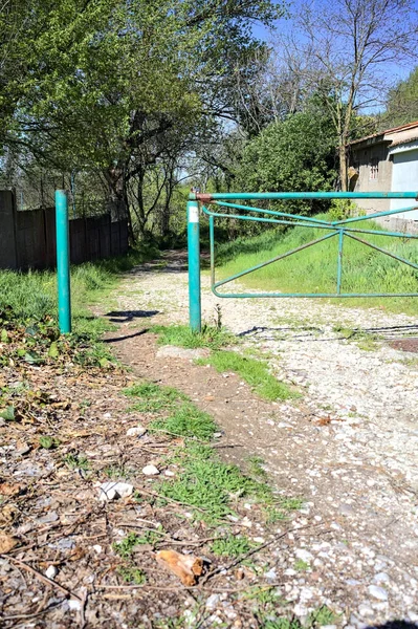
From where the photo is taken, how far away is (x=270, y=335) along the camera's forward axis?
6.56 meters

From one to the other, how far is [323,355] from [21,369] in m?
2.83

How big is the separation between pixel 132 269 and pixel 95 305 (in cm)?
645

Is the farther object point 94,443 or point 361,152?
point 361,152

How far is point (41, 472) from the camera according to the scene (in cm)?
305

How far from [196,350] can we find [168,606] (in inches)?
143

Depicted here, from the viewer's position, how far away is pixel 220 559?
2.43 m

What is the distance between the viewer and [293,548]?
8.25 feet

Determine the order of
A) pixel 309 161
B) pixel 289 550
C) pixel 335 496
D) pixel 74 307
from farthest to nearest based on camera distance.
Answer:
pixel 309 161 → pixel 74 307 → pixel 335 496 → pixel 289 550

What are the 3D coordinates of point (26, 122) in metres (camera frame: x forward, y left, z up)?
(11.65, 3.69, 3.89)

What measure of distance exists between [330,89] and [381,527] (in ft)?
59.6

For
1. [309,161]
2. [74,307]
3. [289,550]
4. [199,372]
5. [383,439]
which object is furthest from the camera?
[309,161]

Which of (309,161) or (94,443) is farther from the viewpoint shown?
(309,161)

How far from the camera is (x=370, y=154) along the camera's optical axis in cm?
1761

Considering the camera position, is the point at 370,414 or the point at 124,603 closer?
the point at 124,603

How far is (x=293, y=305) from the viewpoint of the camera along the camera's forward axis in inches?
336

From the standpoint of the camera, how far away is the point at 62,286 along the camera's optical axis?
5953mm

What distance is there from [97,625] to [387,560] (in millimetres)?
1228

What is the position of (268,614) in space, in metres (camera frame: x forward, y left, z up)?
(2.12, -0.22, -1.11)

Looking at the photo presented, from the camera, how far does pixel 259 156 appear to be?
1902cm

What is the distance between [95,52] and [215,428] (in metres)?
10.4

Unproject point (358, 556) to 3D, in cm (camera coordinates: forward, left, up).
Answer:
(248, -65, -104)

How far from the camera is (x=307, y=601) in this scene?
219 cm
